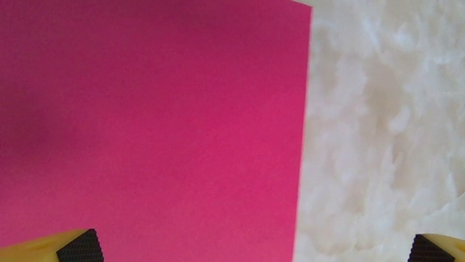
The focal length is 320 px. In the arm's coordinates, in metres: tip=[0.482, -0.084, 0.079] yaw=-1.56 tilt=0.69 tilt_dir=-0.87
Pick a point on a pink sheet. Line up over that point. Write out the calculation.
Pink sheet: pixel (153, 74)
Where the gripper would land: (182, 201)
Error right in the picture ≈ -0.014 m
Error up in the picture ≈ 0.057 m
Picture right, in the arm's axes = (cos(yaw), sin(yaw)) = (cos(-1.56), sin(-1.56)) = (0.011, -1.000)
Picture up, in the arm's axes = (-sin(yaw), cos(yaw)) = (1.000, 0.011)
Move = error right * picture right + error up * picture up = -0.014 * (0.011, -1.000) + 0.057 * (1.000, 0.011) = (0.057, 0.015) m
New position = tip + move = (0.482, -0.084) + (0.057, 0.015) = (0.539, -0.069) m
Length of the move = sqrt(0.057^2 + 0.015^2) = 0.059 m
Already lined up (within 0.02 m)? 0.059 >= 0.02, so no
